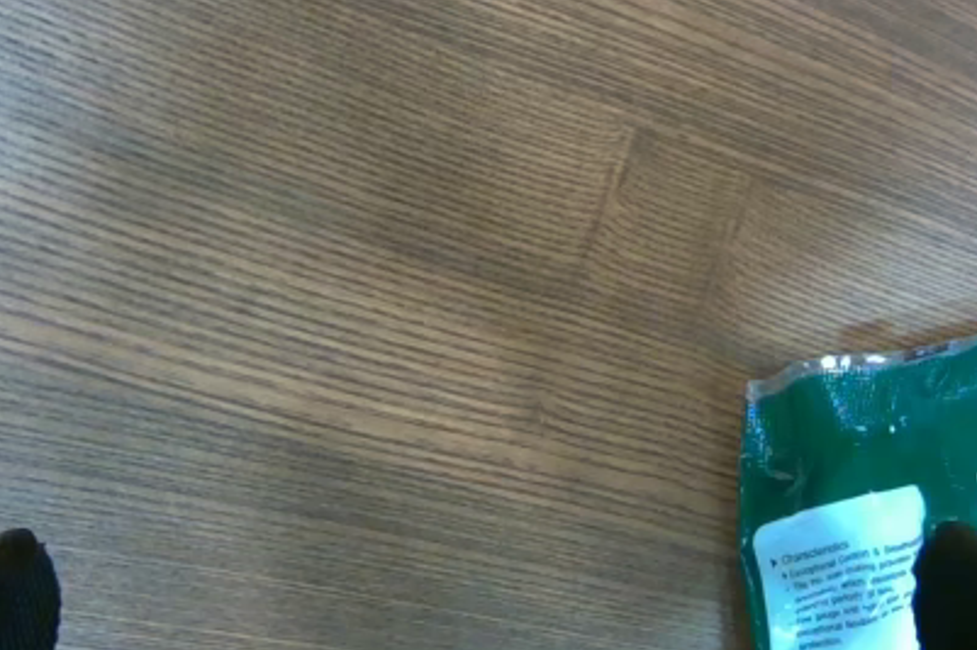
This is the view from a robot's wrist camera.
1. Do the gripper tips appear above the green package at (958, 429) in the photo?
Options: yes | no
no
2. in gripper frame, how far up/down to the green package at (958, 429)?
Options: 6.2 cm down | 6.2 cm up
6.2 cm down
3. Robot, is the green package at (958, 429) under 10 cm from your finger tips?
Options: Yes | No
No
